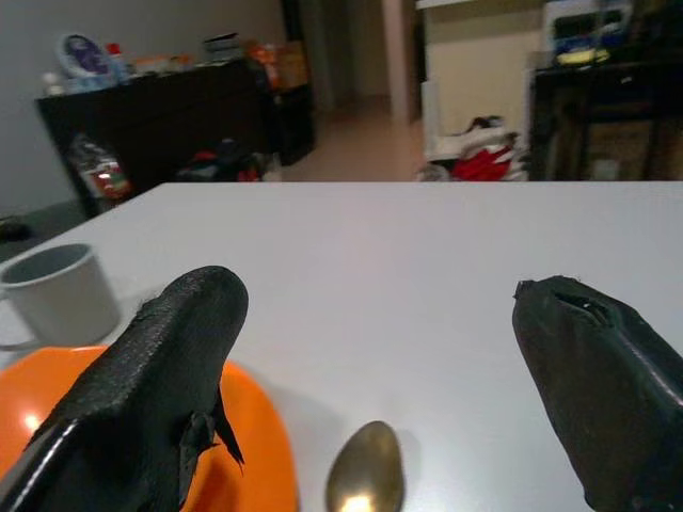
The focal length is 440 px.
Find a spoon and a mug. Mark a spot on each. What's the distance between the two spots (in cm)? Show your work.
Spoon: pixel (364, 481), depth ≈ 23.4 cm
Mug: pixel (52, 293), depth ≈ 37.0 cm
Gap in the image plane ≈ 27.6 cm
Depth gap = 37.0 - 23.4 = 13.6 cm
Distance = √(gap in the image plane² + depth gap²) = √(27.6² + 13.6²) = 30.8 cm
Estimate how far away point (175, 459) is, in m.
0.067
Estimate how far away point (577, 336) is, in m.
0.076
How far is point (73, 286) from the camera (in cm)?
37.7
